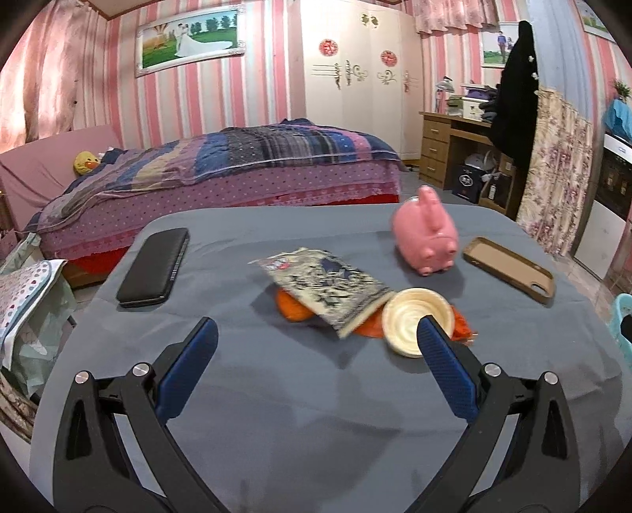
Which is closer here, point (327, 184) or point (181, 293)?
point (181, 293)

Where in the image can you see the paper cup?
(415,320)

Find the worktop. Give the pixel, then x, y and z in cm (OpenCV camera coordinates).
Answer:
(316,414), at (0.1, 11.5, 14.4)

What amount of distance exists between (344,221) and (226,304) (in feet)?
0.70

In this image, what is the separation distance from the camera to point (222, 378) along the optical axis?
16.7cm

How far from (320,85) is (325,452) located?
266.7 centimetres

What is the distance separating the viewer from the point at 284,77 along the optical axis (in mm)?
2394

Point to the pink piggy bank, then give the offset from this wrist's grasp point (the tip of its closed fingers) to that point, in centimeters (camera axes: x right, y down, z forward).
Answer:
(429, 241), offset (12.1, -4.5, 11.0)

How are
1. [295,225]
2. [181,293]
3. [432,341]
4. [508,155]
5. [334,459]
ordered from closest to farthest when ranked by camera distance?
[432,341] < [334,459] < [181,293] < [295,225] < [508,155]

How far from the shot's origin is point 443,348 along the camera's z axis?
3.19 inches

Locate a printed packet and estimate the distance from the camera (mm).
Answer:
(328, 290), 216 mm

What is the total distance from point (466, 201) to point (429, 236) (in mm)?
2076

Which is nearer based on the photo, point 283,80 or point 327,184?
point 327,184

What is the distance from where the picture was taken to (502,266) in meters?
0.26

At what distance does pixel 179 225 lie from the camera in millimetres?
378

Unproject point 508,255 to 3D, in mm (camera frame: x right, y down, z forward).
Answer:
(290, 6, 284)

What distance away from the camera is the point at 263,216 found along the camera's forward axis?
0.39m

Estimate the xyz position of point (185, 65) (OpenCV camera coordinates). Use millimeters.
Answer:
(-1499, -2139, 1882)

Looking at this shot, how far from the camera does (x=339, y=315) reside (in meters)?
0.19

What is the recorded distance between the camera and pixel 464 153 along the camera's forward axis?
1.90m

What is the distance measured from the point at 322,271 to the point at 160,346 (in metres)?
0.18
